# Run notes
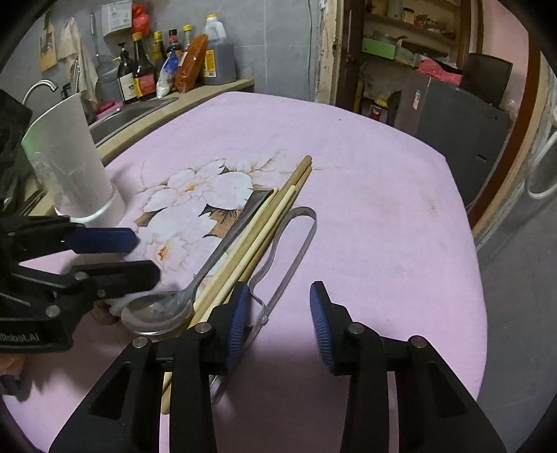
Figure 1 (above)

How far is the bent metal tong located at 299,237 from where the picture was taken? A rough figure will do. 6 inches
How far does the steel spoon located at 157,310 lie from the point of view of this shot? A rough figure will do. 4 inches
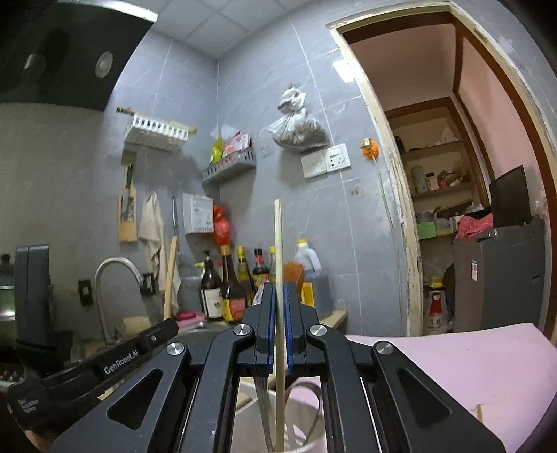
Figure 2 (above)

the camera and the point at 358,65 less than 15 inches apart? No
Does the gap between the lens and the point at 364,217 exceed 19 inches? Yes
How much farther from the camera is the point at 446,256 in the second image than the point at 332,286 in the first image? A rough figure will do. 49 inches
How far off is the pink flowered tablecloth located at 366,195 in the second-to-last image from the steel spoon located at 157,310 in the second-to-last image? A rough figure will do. 7 inches
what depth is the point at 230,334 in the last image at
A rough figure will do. 3 inches
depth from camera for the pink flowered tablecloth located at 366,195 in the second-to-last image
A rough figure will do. 7 inches
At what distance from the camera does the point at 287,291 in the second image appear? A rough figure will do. 4 inches
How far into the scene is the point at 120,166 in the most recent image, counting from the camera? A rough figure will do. 24 inches
